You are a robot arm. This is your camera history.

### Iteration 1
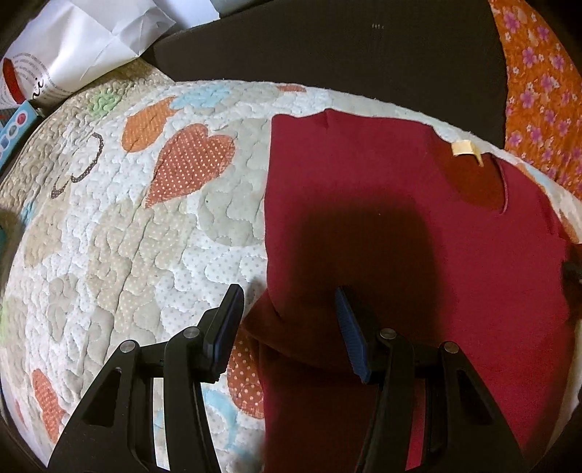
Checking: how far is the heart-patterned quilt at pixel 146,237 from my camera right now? The camera is 6.1 in from the heart-patterned quilt at pixel 146,237.
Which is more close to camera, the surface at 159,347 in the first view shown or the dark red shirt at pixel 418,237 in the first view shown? Looks like the surface at 159,347 in the first view shown.

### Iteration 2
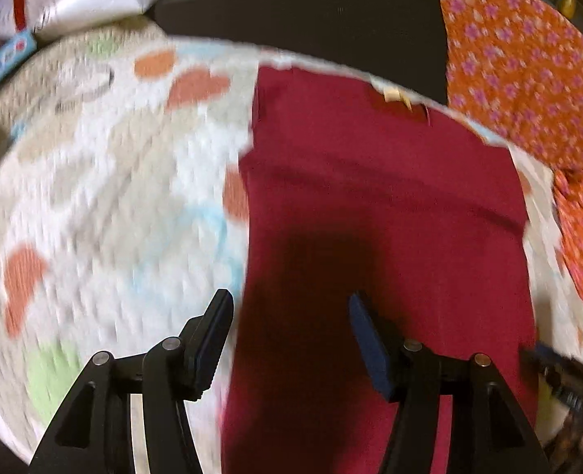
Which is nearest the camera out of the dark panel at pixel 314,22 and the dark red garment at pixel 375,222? The dark red garment is closer.
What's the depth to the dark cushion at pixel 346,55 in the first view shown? Roughly 8.7 in from the viewpoint.
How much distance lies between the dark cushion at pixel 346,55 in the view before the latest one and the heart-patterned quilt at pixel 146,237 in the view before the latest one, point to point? Just about 12.6 in.

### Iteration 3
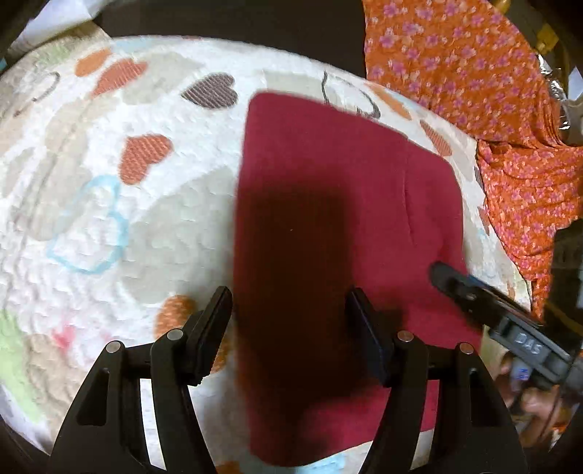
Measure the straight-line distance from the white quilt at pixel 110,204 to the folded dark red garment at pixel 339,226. Around 7.5 in, point to point.
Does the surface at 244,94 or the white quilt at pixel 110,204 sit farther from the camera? The more distant is the surface at 244,94.
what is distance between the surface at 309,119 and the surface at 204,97 Around 5.9 in.
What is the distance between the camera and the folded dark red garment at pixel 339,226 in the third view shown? It's about 5.3 in away.
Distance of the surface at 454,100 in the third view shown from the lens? It's about 14.2 in away.
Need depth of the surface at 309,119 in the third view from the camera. It's about 6.0 in away.
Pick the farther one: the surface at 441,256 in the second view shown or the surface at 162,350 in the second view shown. The surface at 441,256 in the second view shown, by depth.
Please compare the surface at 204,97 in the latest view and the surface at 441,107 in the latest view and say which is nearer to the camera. The surface at 204,97 in the latest view, I think.
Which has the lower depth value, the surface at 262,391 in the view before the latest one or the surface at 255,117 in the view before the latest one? the surface at 262,391 in the view before the latest one
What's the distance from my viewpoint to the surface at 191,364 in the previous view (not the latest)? The surface at 191,364 in the previous view (not the latest) sits about 2.7 in away.
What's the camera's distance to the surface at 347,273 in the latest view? It's roughly 5.0 in from the lens.
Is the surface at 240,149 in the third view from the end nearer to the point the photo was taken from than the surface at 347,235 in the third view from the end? nope
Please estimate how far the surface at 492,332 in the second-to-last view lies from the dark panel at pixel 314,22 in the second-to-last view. About 20.6 in.
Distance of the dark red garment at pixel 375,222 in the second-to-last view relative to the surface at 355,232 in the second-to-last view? Best guess: 0.9 in.
